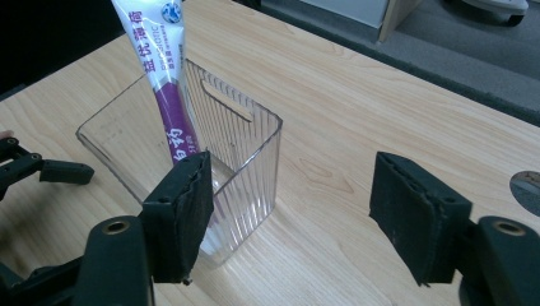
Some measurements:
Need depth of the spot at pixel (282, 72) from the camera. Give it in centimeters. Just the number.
36.3
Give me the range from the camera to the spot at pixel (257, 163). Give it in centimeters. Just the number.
16.2
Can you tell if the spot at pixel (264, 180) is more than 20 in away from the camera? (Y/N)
N
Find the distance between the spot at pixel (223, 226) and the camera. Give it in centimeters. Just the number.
17.5
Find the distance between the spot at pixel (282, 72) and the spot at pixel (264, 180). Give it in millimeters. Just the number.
216
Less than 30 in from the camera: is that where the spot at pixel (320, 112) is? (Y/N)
Y
